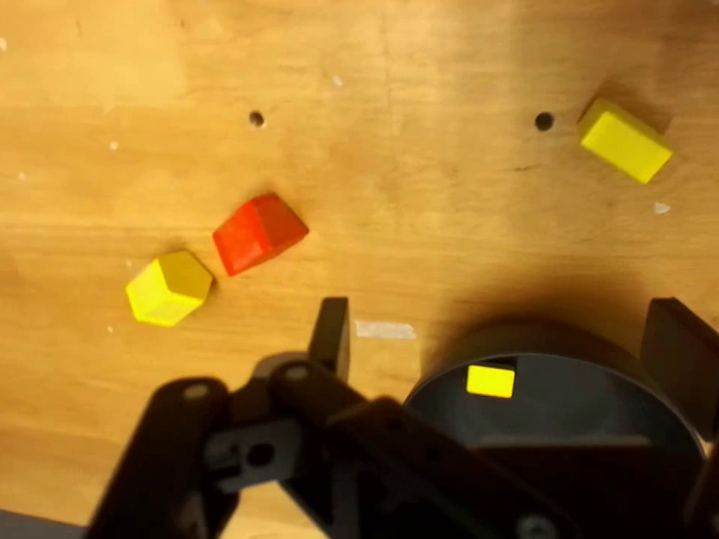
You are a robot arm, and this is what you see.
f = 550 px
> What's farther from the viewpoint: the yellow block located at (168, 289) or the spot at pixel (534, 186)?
the yellow block located at (168, 289)
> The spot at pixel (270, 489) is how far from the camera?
49.6 centimeters
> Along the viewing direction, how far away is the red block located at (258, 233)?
31.7 centimeters
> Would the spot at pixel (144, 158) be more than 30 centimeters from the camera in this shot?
yes
